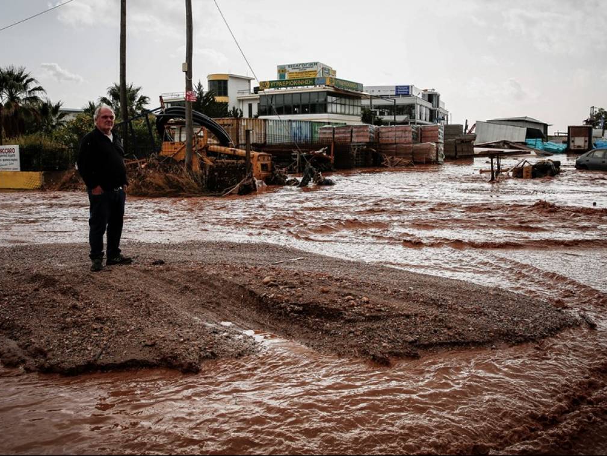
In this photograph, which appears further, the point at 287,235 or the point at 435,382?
the point at 287,235

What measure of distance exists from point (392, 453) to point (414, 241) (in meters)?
6.07

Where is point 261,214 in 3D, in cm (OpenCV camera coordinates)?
(-100, -33, 1265)

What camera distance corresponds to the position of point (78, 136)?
98.8 feet

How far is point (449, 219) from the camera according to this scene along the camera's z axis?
11209mm

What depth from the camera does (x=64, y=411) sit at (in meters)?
2.96

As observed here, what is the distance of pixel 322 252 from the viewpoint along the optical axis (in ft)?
25.0

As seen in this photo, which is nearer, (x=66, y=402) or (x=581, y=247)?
(x=66, y=402)

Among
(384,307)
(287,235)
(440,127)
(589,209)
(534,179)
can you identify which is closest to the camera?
(384,307)

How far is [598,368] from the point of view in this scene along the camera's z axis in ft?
11.6

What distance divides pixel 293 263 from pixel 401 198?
9.90 metres

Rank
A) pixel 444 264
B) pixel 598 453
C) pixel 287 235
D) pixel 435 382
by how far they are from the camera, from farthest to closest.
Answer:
pixel 287 235, pixel 444 264, pixel 435 382, pixel 598 453

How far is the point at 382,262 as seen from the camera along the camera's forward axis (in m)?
6.87

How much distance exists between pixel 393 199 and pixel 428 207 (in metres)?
2.11

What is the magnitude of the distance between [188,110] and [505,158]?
2881cm

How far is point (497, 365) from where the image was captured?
3562 mm

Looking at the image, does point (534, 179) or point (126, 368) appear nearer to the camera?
point (126, 368)

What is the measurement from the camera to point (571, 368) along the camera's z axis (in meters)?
3.53

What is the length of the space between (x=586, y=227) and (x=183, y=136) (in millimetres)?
16094

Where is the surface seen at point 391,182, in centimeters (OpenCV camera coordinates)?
(369, -188, 2233)

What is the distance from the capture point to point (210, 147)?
838 inches

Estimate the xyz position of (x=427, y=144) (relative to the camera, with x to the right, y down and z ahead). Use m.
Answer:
(8.26, -5.54, 35.73)

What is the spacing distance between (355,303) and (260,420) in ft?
5.56
